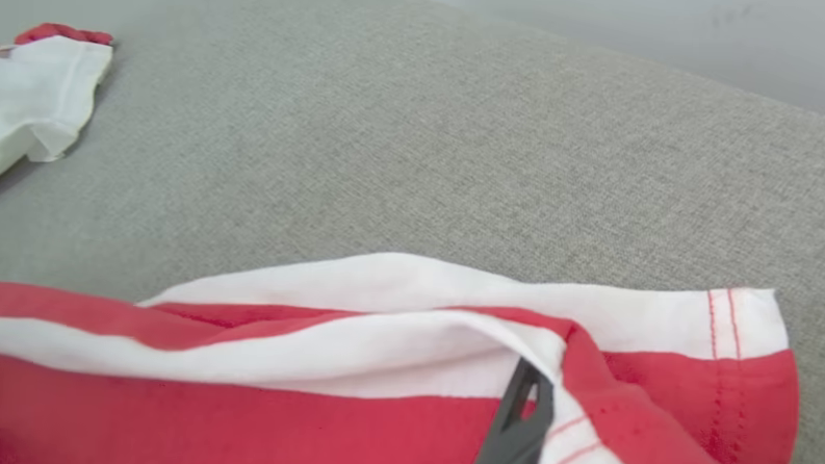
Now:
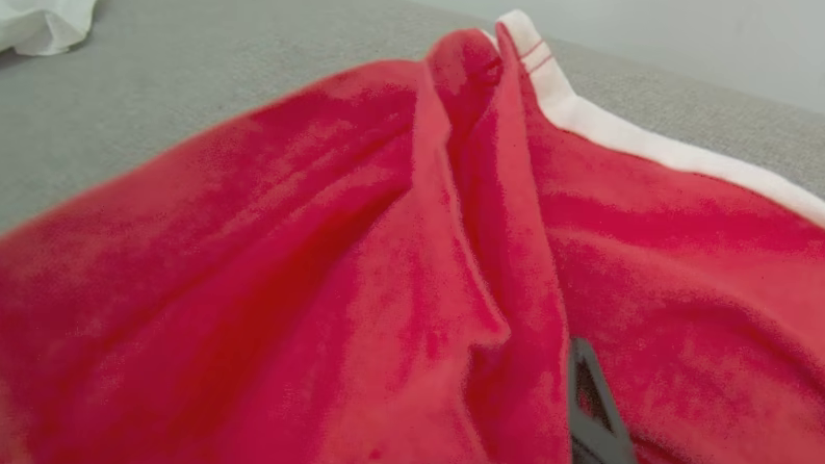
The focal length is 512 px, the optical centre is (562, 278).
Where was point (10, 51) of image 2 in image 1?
[24, 160]
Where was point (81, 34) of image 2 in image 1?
[73, 135]
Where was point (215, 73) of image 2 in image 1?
[157, 194]
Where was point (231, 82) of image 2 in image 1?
[164, 213]
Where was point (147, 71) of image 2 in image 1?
[108, 190]
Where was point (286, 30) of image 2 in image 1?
[241, 109]
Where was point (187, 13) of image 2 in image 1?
[169, 84]
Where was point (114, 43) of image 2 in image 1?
[100, 141]
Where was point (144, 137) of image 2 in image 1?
hidden
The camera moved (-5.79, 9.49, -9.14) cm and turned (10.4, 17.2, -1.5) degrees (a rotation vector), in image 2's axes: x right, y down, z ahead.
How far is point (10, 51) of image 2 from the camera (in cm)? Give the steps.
Same point in image 1: (24, 160)
Lens distortion: too large to triangulate
Depth by eye ≈ 28.2 cm
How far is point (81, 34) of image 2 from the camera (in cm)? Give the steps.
Same point in image 1: (73, 135)
Lens distortion: too large to triangulate
Depth by eye ≈ 27.7 cm
